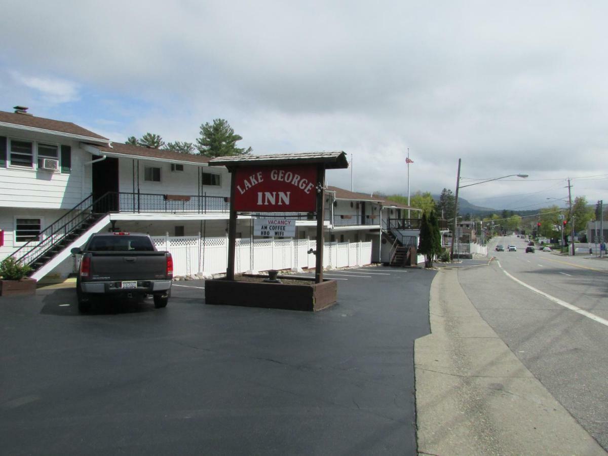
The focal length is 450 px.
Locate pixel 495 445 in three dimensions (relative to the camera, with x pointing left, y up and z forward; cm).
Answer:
(-171, -194, 403)

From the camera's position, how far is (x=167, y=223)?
2247 centimetres

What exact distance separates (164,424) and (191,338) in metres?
3.42

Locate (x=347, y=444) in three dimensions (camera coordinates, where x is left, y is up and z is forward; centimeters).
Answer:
(-37, -187, 391)

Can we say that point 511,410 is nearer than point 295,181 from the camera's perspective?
Yes

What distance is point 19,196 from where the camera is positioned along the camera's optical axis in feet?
53.7

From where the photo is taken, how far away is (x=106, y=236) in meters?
11.0

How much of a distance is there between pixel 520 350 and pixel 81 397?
6.41m

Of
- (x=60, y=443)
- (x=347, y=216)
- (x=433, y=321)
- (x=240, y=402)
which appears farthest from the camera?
(x=347, y=216)

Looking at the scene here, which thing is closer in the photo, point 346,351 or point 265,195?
point 346,351

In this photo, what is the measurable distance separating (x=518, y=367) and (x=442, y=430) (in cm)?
269

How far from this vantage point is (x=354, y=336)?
798cm

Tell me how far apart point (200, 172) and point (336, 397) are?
1996cm

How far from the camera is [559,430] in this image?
4332mm

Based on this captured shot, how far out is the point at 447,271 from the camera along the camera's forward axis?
3281 cm

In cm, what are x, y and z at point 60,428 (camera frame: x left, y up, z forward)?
(222, -183, 412)

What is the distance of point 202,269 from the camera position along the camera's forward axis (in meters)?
19.0

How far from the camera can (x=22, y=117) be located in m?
17.3

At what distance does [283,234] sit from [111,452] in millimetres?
8071

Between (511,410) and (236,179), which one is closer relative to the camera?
(511,410)

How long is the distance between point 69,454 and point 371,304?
920 cm

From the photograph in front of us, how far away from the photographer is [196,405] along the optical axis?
468 centimetres

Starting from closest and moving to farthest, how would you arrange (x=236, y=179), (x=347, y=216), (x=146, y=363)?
(x=146, y=363) < (x=236, y=179) < (x=347, y=216)
